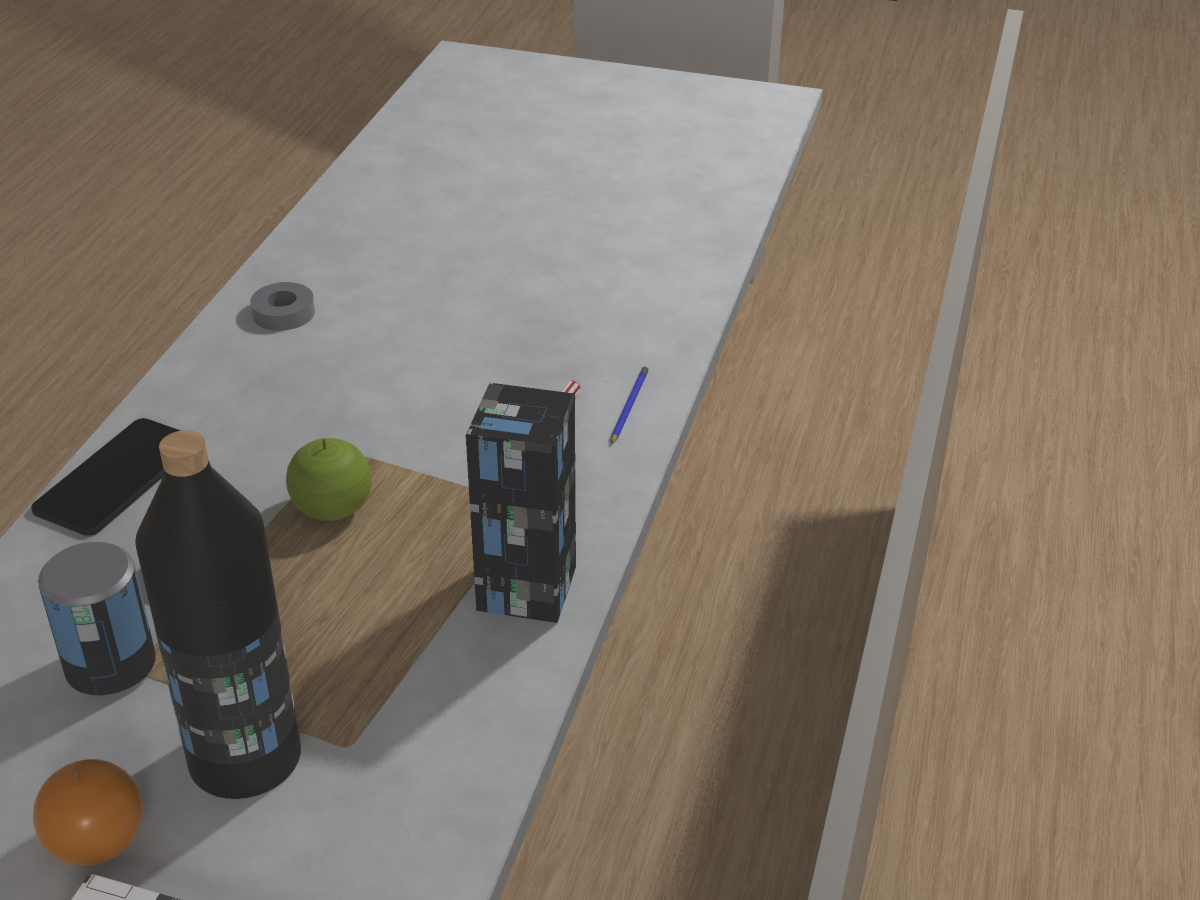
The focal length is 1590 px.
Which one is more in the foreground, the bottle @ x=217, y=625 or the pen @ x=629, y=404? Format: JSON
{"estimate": "bottle"}
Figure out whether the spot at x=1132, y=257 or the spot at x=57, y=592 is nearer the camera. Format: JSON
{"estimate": "spot at x=57, y=592"}
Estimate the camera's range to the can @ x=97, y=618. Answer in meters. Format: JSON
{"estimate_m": 1.25}
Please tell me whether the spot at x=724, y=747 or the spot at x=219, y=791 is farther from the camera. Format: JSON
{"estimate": "spot at x=724, y=747"}
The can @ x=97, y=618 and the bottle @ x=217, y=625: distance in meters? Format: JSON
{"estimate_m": 0.19}
